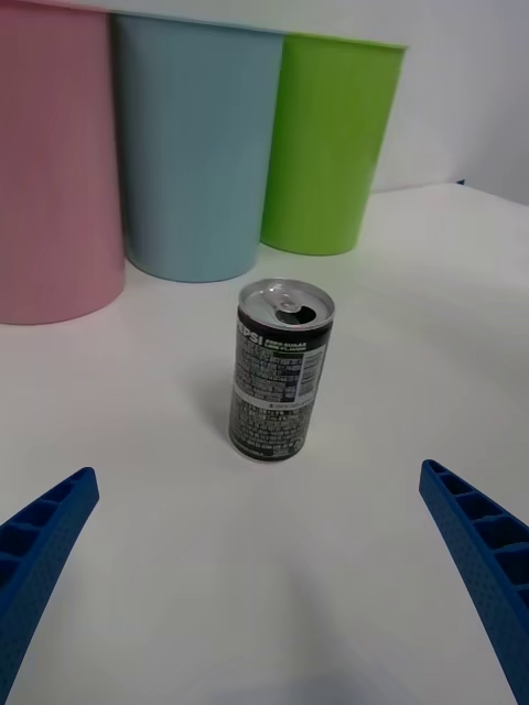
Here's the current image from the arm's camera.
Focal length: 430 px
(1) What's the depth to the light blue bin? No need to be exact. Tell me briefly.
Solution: Maybe 0.38 m.
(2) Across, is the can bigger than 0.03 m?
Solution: yes
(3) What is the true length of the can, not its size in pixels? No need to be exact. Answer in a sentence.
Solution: That's around 0.11 m.
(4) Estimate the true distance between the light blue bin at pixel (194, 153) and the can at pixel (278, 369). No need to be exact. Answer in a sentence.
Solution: They're about 0.25 m apart.
